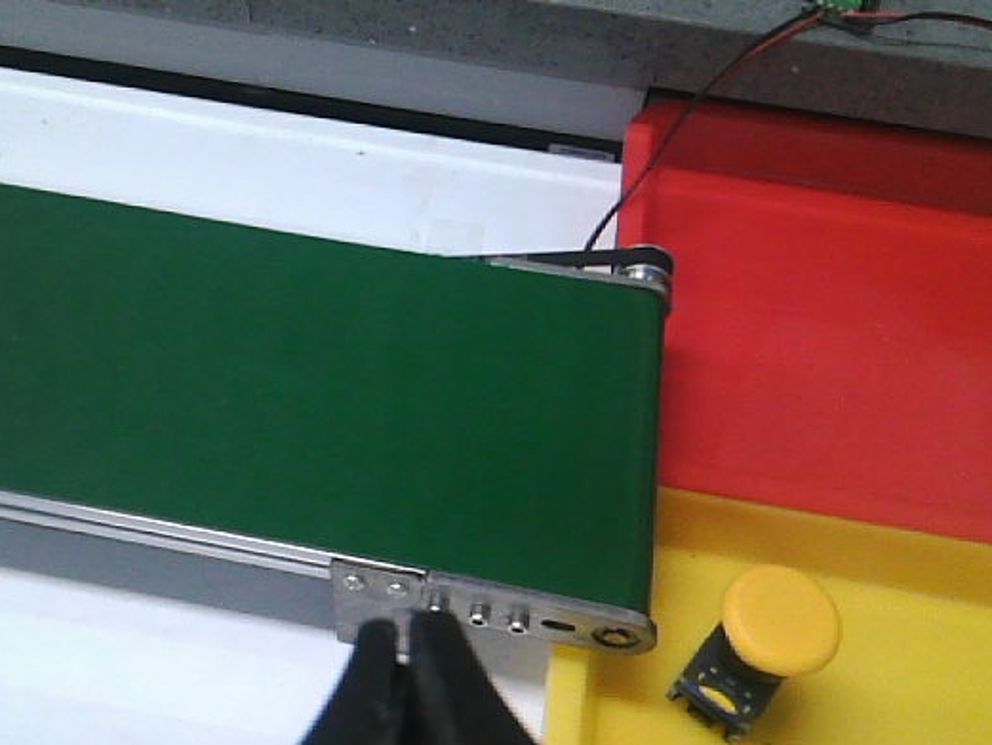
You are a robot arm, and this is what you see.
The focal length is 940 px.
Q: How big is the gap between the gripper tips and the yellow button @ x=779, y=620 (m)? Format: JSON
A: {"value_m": 0.229}
